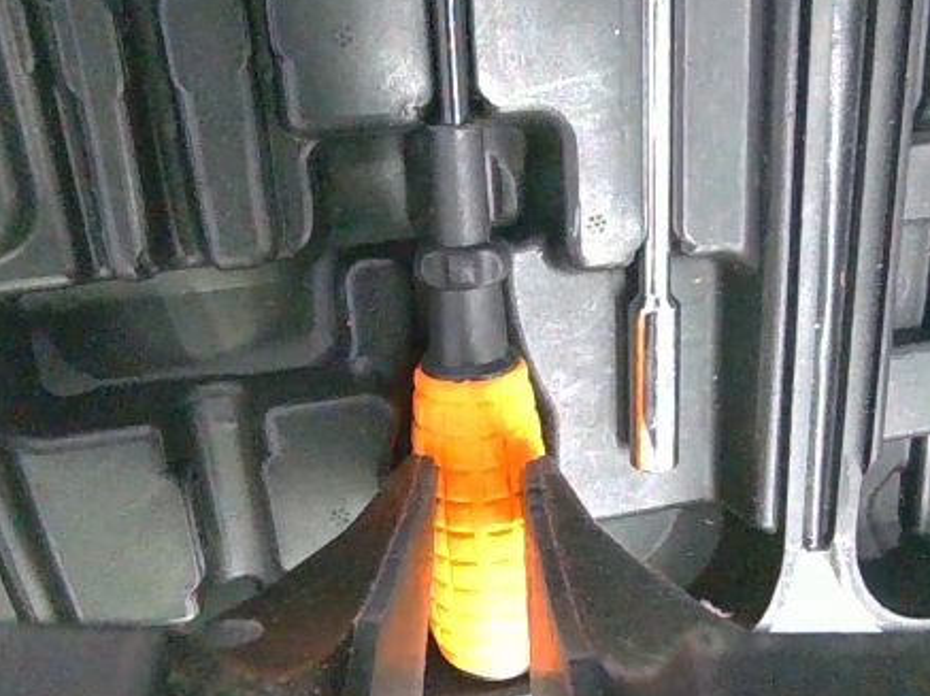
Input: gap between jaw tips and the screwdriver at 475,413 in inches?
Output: Approx. 0.7 inches.
